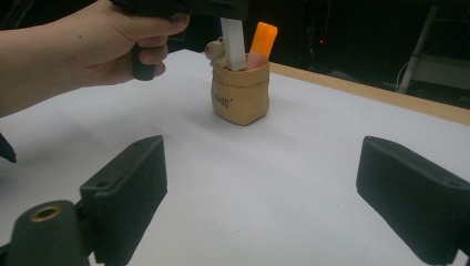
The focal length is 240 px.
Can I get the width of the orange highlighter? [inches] 0.9
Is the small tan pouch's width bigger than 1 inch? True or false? true
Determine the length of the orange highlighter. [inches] 2.1
